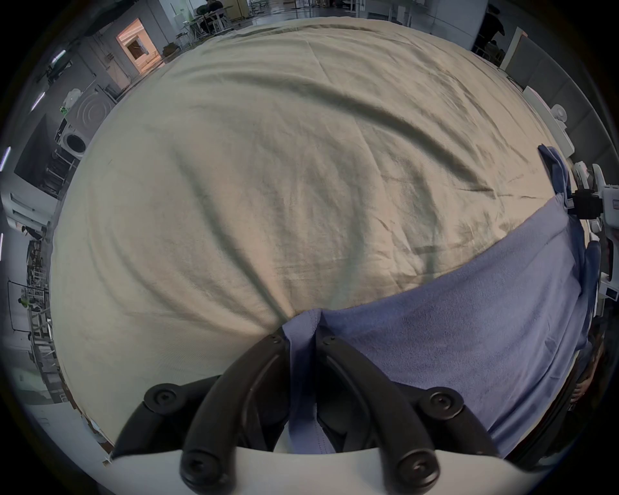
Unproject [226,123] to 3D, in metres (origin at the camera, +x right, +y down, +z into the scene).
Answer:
(-0.068, -0.101, 0.116)

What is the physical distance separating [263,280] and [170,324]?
0.080 meters

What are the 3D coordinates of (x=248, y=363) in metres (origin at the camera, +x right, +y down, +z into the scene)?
(-0.025, 0.047, 0.063)

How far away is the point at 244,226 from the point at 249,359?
0.078m

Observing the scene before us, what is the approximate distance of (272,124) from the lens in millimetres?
119

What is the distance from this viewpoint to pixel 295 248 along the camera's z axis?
0.119 metres

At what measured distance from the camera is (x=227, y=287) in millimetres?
107

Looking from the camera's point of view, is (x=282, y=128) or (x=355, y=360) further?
(x=282, y=128)

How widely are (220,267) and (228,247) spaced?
0.014 meters

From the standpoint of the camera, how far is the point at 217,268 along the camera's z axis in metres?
0.107

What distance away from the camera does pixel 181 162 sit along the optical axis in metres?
0.110

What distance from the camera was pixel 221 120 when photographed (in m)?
0.116

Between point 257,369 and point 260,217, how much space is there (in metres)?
0.088

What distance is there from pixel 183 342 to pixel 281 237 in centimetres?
10.7

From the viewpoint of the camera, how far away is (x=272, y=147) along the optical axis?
0.117m

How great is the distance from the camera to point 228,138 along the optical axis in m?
0.116

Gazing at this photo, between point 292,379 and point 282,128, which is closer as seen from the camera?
point 292,379

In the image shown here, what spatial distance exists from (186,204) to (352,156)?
0.124 meters

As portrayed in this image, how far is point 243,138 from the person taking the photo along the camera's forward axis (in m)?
0.117

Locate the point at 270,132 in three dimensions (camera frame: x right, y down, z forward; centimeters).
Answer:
(-2.9, -8.8, 11.8)

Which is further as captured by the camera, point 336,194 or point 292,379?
point 336,194
